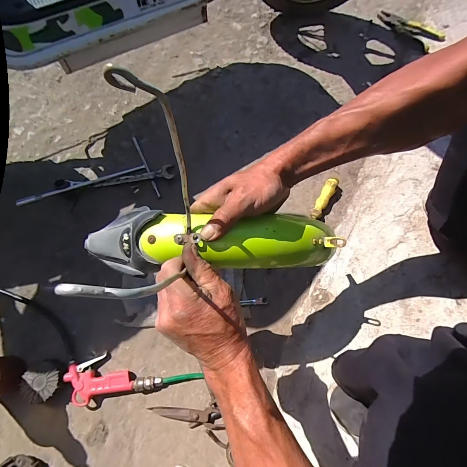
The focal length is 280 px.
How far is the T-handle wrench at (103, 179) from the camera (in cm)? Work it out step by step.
Opposite edges: (16, 205), (136, 139)
Actual size across the line of sight ≈ 32.2 cm
Apparent size = √((136 − 16)² + (205 − 139)²) = 137 px
Depth = focal length × actual size / apparent size = 280 × 32.2 / 137 = 65.8 cm
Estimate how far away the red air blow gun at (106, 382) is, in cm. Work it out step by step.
Opposite edges: (71, 399), (162, 378)
Actual size across the line of sight ≈ 18.0 cm
Apparent size = √((162 − 71)² + (399 − 378)²) = 93 px
Depth = focal length × actual size / apparent size = 280 × 18.0 / 93 = 54.2 cm
